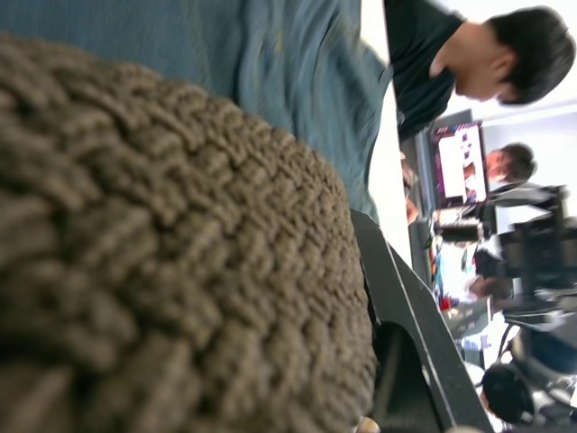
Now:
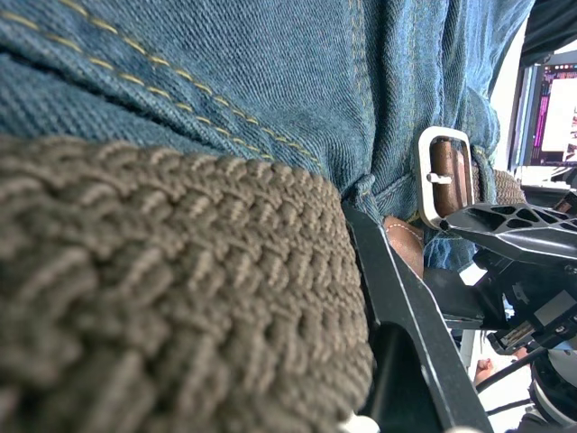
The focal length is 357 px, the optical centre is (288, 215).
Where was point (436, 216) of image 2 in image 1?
hidden
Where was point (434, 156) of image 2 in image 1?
hidden
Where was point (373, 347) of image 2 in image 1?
on the gripper
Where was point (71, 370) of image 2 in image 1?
on the gripper
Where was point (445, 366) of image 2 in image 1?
on the gripper
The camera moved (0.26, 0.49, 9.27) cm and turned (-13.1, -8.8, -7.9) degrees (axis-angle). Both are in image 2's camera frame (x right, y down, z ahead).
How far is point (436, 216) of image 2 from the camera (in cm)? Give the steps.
Same point in image 1: hidden, so can't triangulate
Estimated depth ≈ 12.8 cm
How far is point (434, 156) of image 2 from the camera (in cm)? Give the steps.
Same point in image 1: hidden, so can't triangulate
Estimated depth ≈ 13.3 cm
